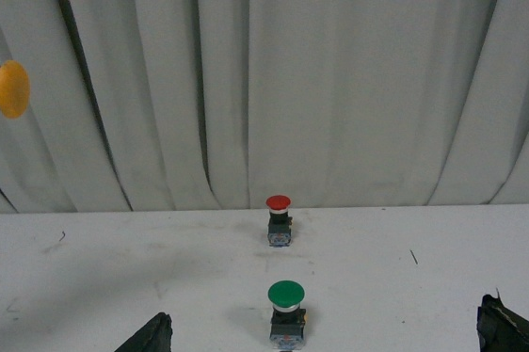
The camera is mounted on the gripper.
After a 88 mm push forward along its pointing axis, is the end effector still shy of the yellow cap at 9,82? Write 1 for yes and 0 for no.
1
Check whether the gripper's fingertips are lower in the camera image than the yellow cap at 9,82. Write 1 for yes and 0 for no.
1.
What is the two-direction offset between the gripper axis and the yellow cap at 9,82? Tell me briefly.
Go 195 mm to the left and 30 mm up.
